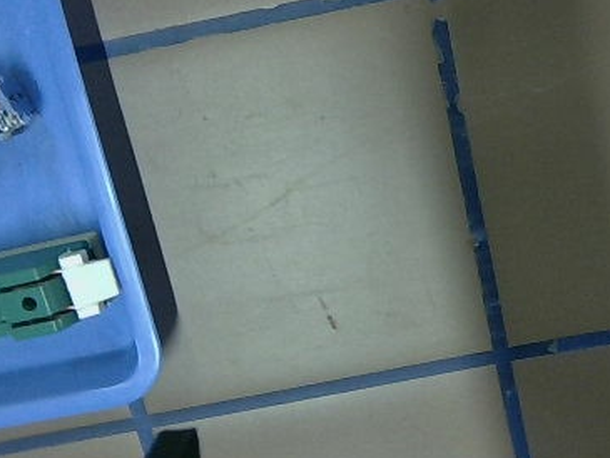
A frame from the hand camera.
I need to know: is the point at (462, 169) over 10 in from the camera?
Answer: yes
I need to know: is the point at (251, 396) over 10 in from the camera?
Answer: yes
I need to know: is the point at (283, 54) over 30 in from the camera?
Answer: no
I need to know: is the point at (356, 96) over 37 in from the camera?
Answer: no
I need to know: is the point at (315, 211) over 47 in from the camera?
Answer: no
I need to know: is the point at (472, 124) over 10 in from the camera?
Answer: yes
